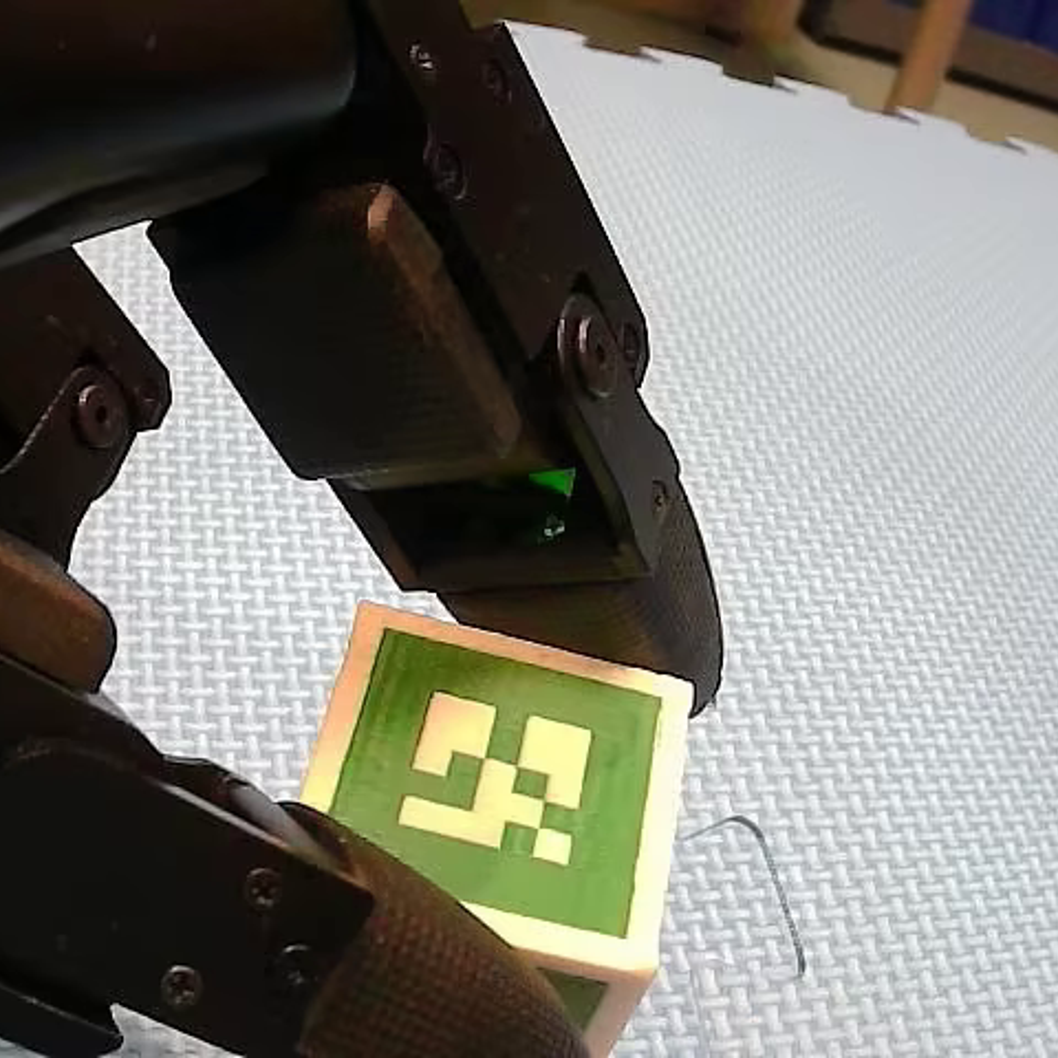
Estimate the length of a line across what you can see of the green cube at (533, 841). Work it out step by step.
True size ≈ 2.1 cm
Opposite edges: (307, 785), (667, 874)
Size in pixels = sqrt((667 - 307)^2 + (874 - 785)^2) = 371 px
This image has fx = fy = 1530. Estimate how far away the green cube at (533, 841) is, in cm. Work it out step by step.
Depth = focal length * true size / size in pixels = 1530 * 2.1 / 371 = 8.7 cm
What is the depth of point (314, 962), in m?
0.083
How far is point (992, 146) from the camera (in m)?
0.538
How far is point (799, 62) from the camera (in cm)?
223.7
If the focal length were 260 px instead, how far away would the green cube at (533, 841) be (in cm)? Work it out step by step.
Depth = focal length * true size / size in pixels = 260 * 2.1 / 371 = 1.5 cm
